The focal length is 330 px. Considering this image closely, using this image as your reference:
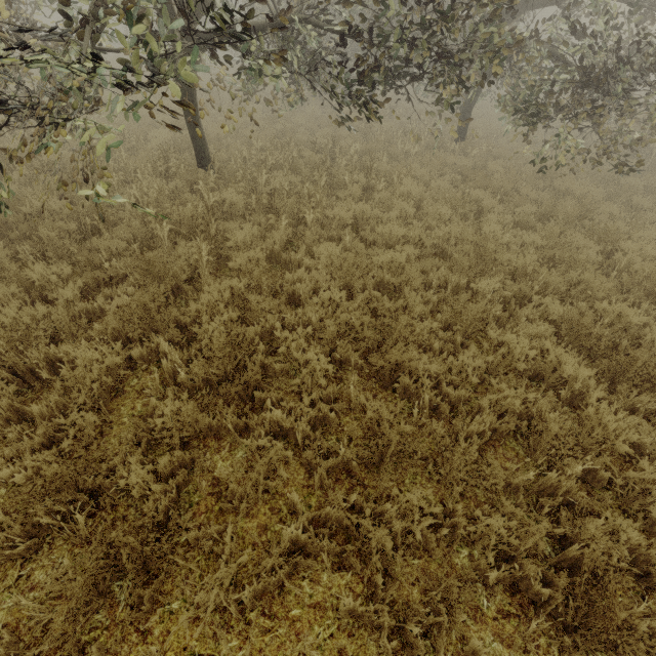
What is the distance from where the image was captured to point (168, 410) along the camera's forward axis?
3148mm

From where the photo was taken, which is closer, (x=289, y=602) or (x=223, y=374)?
(x=289, y=602)

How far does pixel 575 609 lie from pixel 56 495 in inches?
167

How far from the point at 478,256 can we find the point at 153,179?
6.97 m

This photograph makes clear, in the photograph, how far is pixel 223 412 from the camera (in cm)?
358

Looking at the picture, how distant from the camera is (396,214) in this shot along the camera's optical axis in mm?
7219

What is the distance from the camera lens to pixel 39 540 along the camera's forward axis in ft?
8.55

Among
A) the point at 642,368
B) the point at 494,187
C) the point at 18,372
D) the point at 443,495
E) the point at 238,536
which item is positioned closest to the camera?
the point at 238,536

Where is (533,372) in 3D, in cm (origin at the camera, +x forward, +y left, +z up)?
(438, -275, -60)

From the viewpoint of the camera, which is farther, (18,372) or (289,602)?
(18,372)

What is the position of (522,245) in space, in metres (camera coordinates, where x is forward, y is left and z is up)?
(7.00, -4.14, 1.76)

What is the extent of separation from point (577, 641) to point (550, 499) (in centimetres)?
97

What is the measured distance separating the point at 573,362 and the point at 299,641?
3.94 meters

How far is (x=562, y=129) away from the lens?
7.06m

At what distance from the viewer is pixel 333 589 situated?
259 cm

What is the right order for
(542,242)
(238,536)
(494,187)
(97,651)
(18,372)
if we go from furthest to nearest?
(494,187) → (542,242) → (18,372) → (238,536) → (97,651)

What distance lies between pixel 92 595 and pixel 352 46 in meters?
21.8

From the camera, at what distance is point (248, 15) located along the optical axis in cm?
368

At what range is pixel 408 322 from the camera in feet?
14.9

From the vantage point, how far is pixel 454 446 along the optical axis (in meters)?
3.29

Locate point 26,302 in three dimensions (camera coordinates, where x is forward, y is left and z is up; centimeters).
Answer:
(450, 414, 34)

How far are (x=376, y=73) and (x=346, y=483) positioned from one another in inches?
274
